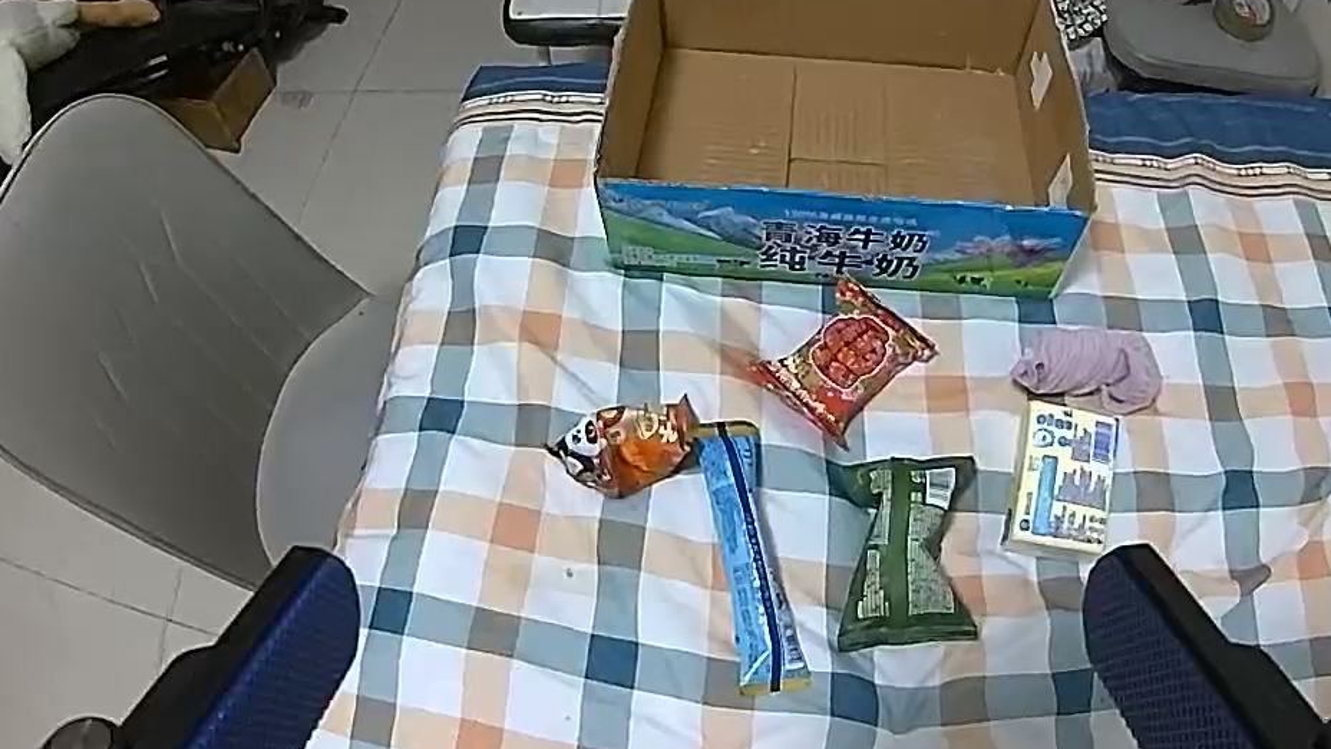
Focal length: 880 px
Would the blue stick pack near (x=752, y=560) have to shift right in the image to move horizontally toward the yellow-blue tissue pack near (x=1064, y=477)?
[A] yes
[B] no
A
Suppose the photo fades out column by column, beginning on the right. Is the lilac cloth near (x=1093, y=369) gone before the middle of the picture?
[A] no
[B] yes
B
